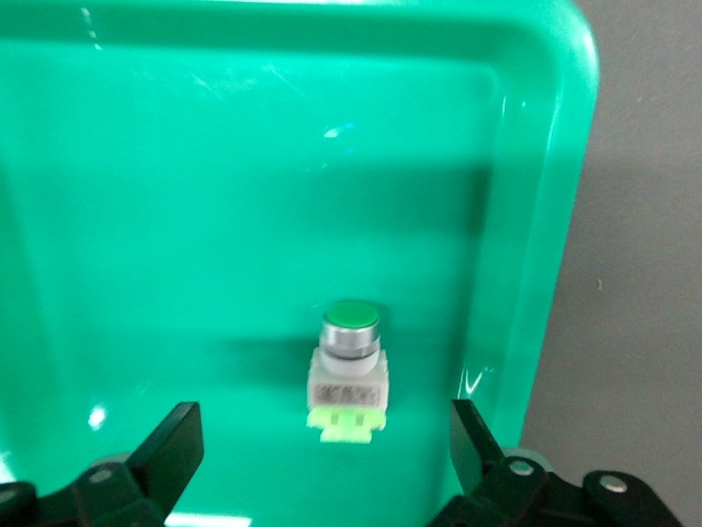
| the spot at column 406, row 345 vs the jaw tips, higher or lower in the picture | Higher. |
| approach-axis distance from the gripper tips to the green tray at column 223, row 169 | 31 millimeters. |
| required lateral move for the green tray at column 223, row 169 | Left. |
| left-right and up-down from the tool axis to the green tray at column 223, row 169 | 47 millimeters left; 103 millimeters up. |
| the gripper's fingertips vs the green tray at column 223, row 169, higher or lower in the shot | Lower. |
